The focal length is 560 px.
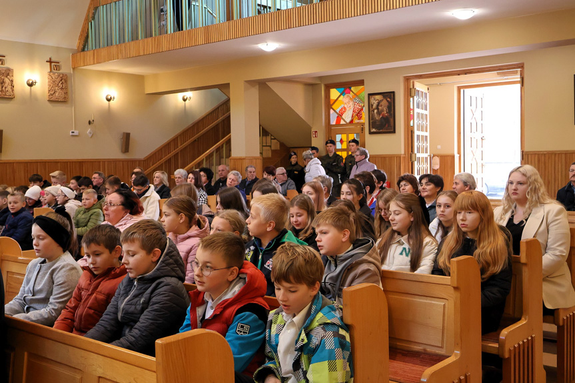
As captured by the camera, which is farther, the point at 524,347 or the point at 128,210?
the point at 128,210

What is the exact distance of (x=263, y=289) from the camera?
2535mm

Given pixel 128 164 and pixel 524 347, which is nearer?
pixel 524 347

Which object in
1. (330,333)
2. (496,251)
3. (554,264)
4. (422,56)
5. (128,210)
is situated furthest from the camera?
(422,56)

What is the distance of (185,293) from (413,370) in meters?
1.16

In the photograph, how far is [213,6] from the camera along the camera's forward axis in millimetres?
10570

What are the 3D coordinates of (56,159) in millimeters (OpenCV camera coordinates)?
(-5341, -739, 12906)

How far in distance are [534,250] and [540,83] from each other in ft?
27.5

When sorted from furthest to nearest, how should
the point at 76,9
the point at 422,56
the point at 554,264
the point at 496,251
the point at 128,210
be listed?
the point at 76,9 → the point at 422,56 → the point at 128,210 → the point at 554,264 → the point at 496,251

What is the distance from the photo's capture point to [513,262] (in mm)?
3400

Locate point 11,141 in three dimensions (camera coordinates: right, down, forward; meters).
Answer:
(-6.01, -1.09, 12.17)

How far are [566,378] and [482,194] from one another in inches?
58.7

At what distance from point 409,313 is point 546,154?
8.58 metres

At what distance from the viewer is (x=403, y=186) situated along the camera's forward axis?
593 cm

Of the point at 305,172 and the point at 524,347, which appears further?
the point at 305,172

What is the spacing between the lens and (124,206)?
490 cm

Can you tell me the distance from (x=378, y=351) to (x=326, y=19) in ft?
23.9

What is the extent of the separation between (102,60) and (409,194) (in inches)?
402

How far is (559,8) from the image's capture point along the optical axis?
27.1ft

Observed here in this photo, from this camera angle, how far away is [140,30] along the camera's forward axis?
37.6 feet

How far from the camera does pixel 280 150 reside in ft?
52.9

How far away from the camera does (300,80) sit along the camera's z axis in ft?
44.5

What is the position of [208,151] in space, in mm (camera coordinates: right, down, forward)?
(-1963, -989, 13828)
